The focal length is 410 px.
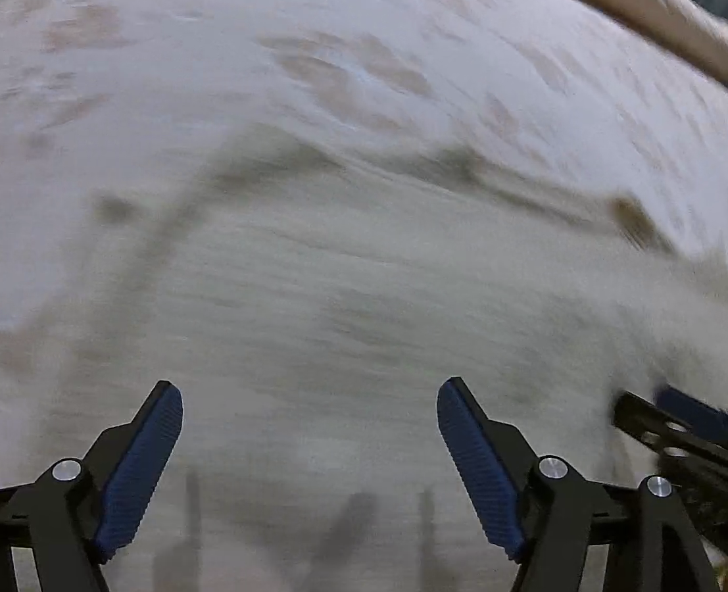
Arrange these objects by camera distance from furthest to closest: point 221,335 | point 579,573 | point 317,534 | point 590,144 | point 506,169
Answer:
point 590,144 → point 506,169 → point 221,335 → point 317,534 → point 579,573

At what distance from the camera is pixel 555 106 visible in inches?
12.74

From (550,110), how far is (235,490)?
0.38 m

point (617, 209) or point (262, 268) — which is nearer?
point (262, 268)

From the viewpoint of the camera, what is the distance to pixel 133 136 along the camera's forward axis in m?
0.21

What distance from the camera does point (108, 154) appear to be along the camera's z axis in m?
0.20

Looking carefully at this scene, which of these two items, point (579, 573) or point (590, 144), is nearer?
point (579, 573)

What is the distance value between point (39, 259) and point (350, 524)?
0.20m

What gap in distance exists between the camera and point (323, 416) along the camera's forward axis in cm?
17.0

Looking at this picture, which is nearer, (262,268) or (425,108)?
(262,268)

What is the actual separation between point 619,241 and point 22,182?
398 millimetres

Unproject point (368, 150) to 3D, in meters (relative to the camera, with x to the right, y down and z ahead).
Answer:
(0.004, -0.091, 0.244)

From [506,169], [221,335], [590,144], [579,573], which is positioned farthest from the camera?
[590,144]

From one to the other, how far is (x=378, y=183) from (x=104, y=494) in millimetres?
198

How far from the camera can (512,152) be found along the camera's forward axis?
27.6 cm

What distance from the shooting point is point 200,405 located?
15.8cm

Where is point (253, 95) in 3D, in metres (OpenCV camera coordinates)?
(-0.073, -0.138, 0.247)

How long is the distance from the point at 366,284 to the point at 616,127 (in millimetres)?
349

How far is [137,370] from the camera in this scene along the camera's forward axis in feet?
0.51

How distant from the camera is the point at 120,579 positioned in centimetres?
11.4

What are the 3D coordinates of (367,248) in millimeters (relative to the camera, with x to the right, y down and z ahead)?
(2, -24, 203)

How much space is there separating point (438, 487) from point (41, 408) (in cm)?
18.5

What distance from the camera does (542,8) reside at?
450 millimetres
